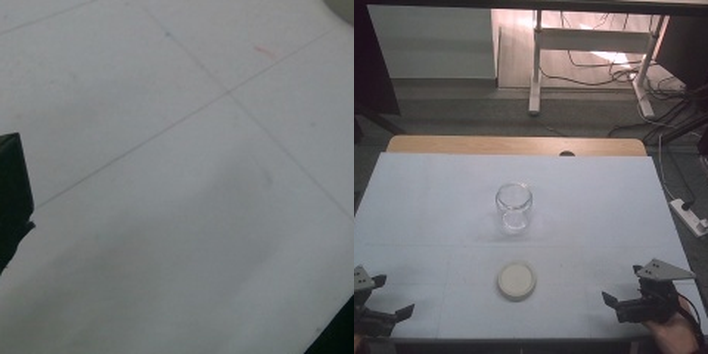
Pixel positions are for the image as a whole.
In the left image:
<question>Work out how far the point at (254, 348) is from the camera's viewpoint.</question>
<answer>About 12.3cm</answer>
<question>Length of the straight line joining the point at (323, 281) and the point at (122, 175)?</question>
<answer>About 9.5cm</answer>
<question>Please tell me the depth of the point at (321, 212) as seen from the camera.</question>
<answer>About 15.4cm</answer>
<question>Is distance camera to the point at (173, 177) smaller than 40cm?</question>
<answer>Yes</answer>
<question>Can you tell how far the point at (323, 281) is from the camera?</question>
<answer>About 13.9cm</answer>
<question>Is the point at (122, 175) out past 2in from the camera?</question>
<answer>Yes</answer>
